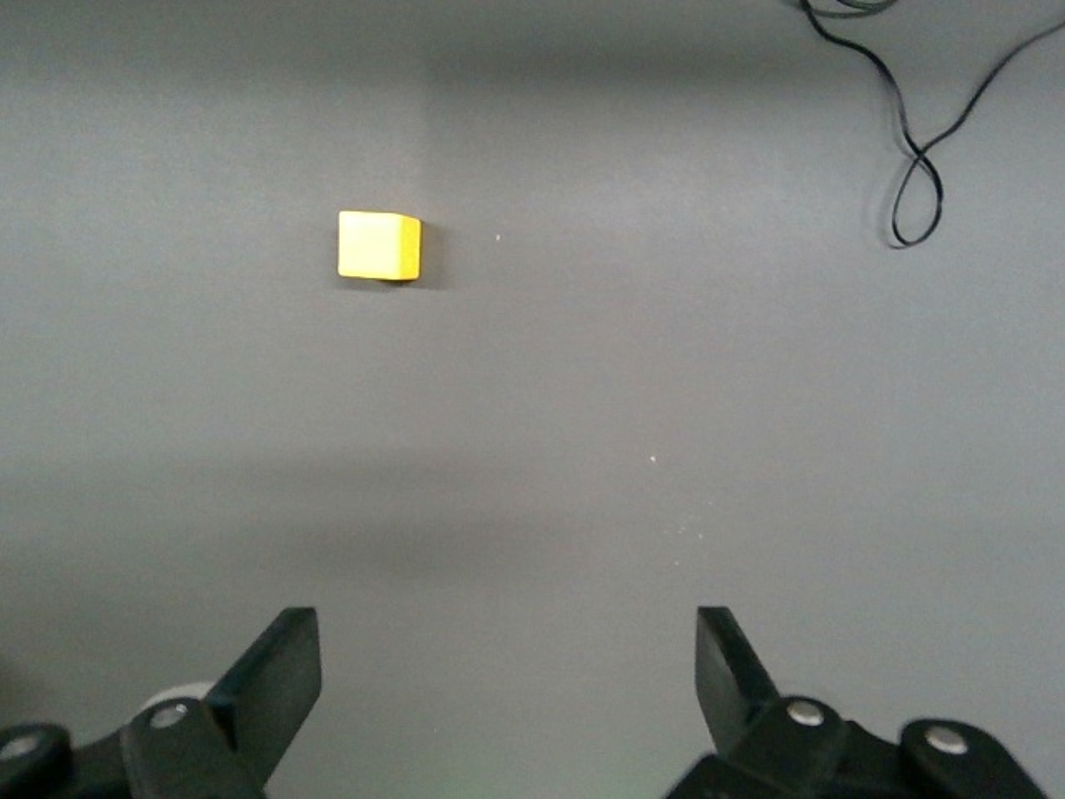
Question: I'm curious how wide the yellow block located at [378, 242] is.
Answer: 6 cm or so.

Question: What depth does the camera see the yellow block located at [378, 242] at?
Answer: That's 50 cm.

